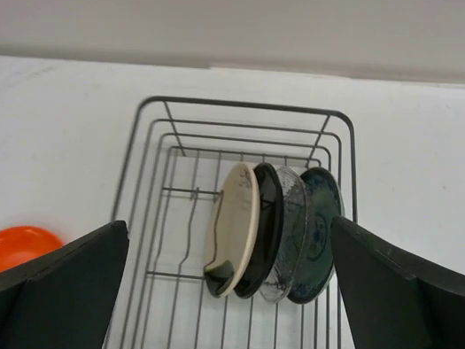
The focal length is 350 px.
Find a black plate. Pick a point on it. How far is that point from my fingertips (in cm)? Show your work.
Where the fingertips would meet: at (228, 225), depth: about 14.9 cm
Black plate: at (271, 215), depth: about 33.3 cm
Forward = object depth - fingertip depth = 33.3 - 14.9 = 18.4 cm
Right of the fingertips: about 3.4 cm
Down from the fingertips: about 1.4 cm
Straight-line distance = sqrt(forward^2 + right^2 + down^2) = sqrt(18.4^2 + 3.4^2 + 1.4^2) = 18.8 cm
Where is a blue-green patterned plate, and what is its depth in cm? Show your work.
Pixel: (314, 270)
Edge pixels: (311, 300), (325, 169)
Size in pixels = sqrt((325 - 311)^2 + (300 - 169)^2) = 132 px
Physical size: about 13.5 cm
Depth = focal length * physical size / size in pixels = 350 * 13.5 / 132 = 35.8 cm
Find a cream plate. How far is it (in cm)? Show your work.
Pixel: (234, 222)
Edge pixels: (215, 295), (250, 167)
Size in pixels = sqrt((250 - 215)^2 + (295 - 167)^2) = 133 px
Physical size: about 14.1 cm
Depth = focal length * physical size / size in pixels = 350 * 14.1 / 133 = 37.1 cm
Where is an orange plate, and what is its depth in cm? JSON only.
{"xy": [15, 244], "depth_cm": 45.2}
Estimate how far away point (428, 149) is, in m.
0.509
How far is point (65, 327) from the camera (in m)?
0.096
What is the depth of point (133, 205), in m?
0.479
